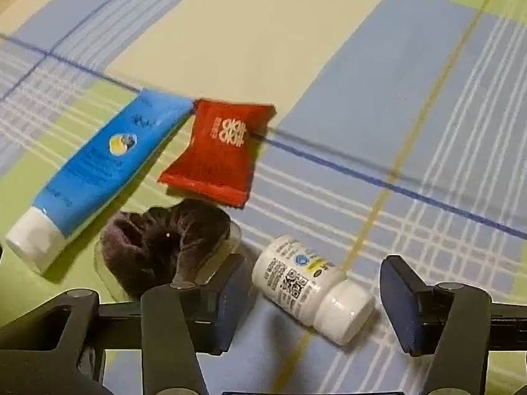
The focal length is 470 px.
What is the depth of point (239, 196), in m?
0.232
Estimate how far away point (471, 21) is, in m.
0.312
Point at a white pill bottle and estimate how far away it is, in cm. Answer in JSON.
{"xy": [308, 287], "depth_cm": 17.5}
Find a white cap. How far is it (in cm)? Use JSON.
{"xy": [35, 239], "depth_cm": 19.5}
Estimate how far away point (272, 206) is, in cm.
23.0
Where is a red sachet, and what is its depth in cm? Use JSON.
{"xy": [214, 168], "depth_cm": 23.4}
